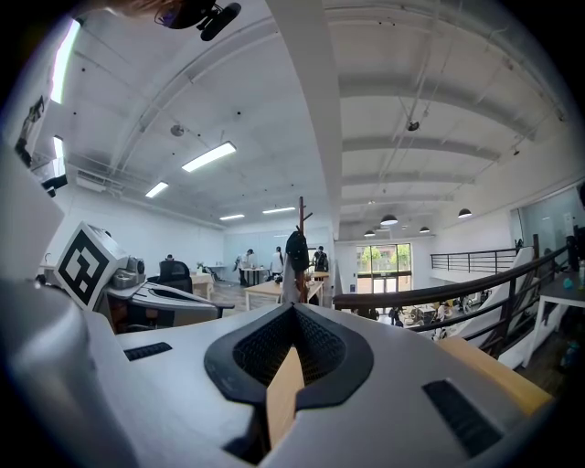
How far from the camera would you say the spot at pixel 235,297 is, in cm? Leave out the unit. 370.6
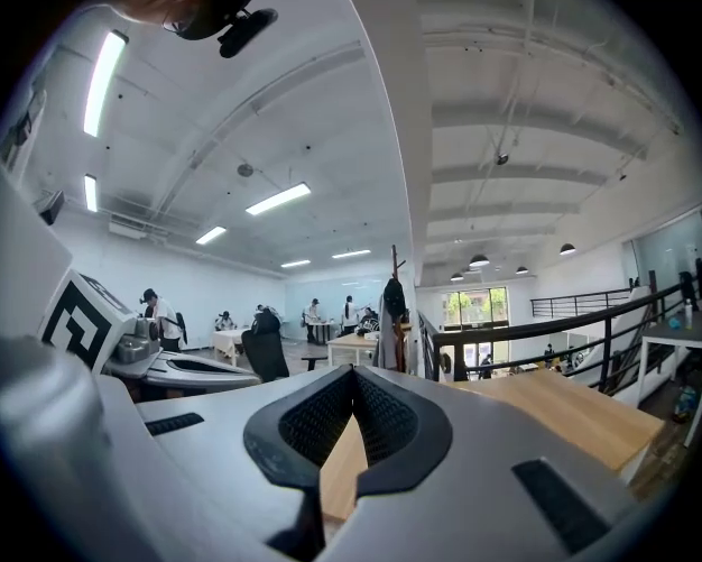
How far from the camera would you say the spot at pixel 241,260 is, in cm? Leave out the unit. 493.5
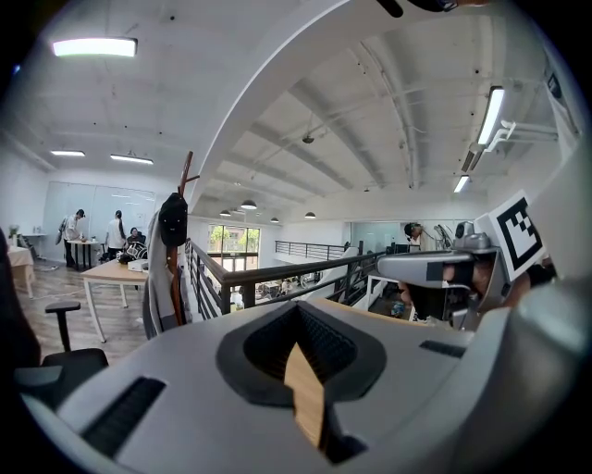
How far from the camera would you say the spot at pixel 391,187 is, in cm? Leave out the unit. 488.3
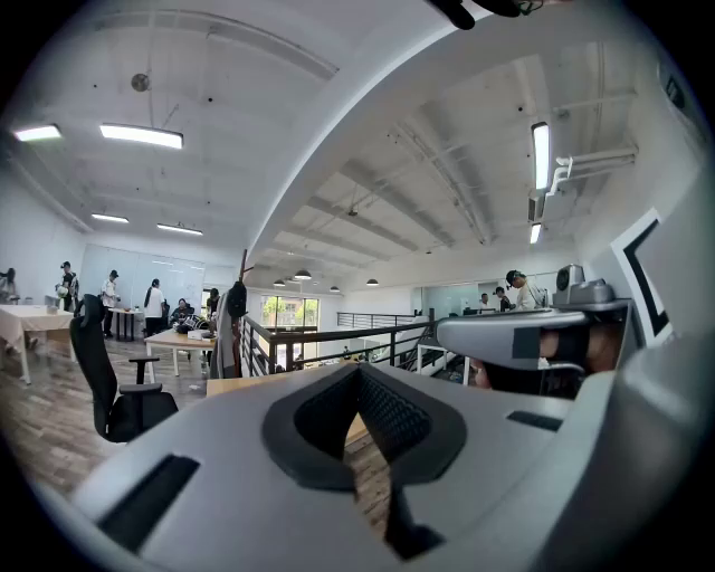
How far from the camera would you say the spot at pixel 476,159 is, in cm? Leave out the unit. 192.6
